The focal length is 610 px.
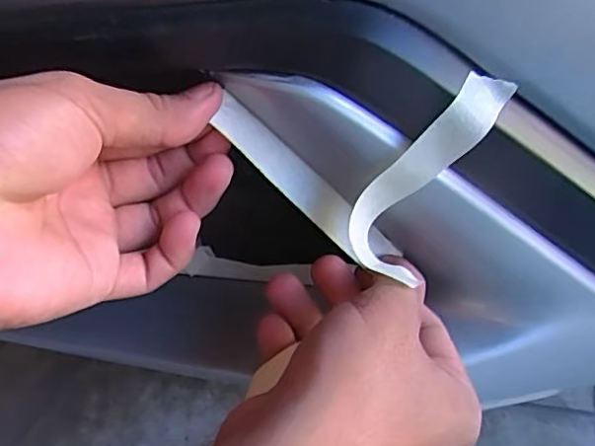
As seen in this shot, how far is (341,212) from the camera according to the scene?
271 millimetres

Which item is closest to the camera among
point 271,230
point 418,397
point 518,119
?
point 418,397

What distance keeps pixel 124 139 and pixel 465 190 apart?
0.130 metres

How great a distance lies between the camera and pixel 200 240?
0.335m

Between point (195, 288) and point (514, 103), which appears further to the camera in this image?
point (195, 288)

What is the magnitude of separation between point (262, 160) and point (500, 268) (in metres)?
0.114

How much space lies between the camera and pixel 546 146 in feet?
0.781

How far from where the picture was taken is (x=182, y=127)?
21.9 cm

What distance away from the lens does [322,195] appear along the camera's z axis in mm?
263

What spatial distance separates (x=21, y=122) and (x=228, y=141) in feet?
0.282

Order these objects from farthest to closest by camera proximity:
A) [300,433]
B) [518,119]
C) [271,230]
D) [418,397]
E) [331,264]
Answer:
[271,230]
[331,264]
[518,119]
[418,397]
[300,433]

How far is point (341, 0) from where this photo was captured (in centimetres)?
20.3

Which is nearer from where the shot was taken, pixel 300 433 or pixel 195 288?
pixel 300 433

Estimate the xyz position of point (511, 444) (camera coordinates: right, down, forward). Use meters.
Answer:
(0.215, 0.223, 0.614)

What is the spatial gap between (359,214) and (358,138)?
3.2 centimetres

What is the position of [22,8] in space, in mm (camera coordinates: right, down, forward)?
(-105, -82, 233)

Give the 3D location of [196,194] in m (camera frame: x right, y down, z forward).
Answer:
(-0.041, -0.011, 0.246)

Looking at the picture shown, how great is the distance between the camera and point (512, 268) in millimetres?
265

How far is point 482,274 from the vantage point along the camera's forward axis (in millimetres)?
272

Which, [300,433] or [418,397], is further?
[418,397]

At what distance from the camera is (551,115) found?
9.10 inches

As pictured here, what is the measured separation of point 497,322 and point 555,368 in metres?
0.040
